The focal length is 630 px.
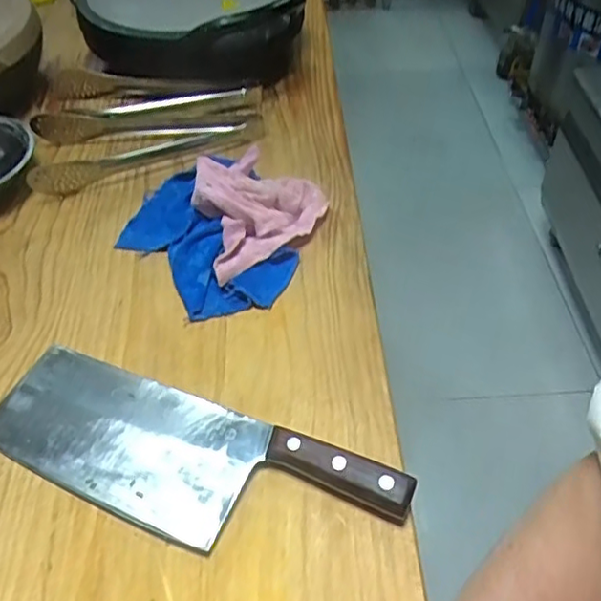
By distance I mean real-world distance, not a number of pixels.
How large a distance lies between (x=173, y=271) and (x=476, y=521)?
1.40 metres

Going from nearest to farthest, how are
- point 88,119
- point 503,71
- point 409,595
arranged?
point 409,595
point 88,119
point 503,71

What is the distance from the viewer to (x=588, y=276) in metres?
1.53

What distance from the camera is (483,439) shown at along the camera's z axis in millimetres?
1634

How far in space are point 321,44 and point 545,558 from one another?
32.87 inches

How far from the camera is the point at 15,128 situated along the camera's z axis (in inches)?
29.47

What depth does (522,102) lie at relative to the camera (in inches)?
77.74

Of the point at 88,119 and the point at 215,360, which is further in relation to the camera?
the point at 88,119

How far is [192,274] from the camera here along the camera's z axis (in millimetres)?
622

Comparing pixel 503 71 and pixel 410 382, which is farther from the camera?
pixel 503 71

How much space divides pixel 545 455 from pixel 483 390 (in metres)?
0.30

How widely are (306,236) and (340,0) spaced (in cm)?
229.5

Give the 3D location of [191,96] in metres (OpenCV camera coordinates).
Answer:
(-0.134, -0.251, 0.778)

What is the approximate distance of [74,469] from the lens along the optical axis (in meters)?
0.49

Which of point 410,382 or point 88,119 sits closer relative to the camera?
point 88,119

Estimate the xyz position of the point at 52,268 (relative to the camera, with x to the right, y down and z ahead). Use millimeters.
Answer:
(-255, -32, 650)

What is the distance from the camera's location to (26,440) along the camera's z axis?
514 mm

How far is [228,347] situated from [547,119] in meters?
1.53

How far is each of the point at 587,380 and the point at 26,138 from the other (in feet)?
4.48

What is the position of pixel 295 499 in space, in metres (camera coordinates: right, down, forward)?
(-0.004, 0.150, 0.472)

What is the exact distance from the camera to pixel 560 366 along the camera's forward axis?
1.56 m

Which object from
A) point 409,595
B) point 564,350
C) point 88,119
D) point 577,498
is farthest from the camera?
point 564,350

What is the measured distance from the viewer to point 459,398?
156.7cm
